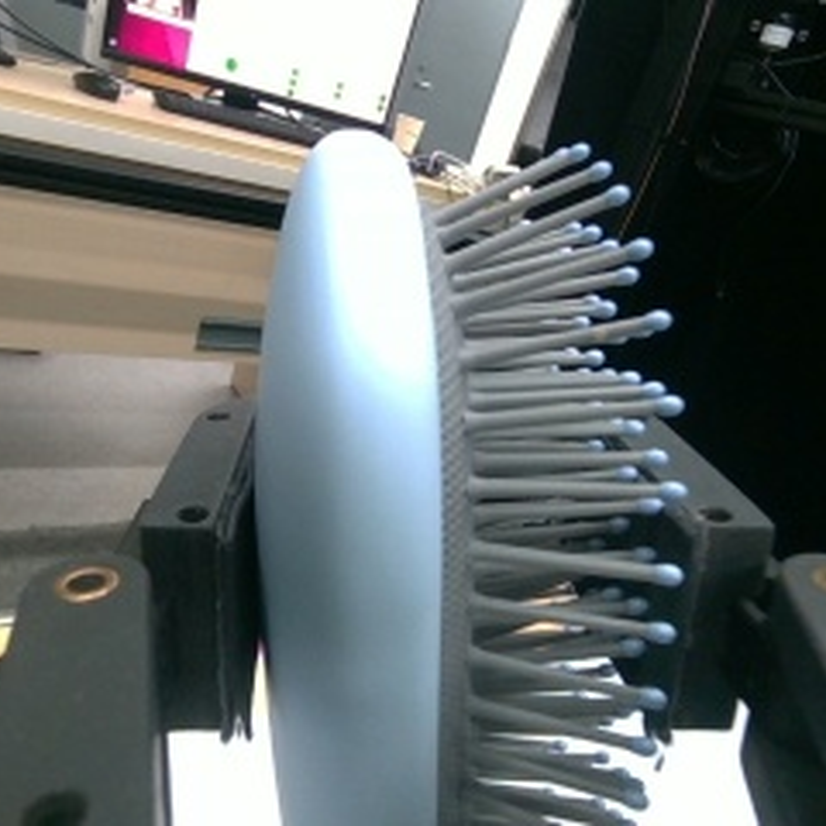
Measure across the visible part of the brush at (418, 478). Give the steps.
Actual span ~ 4.6 cm
Edge pixels: (259, 478), (659, 478)
Span in pixels = 659 - 259 = 400 px
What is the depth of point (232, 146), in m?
1.22
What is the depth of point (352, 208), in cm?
7.8
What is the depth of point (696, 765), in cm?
38.9
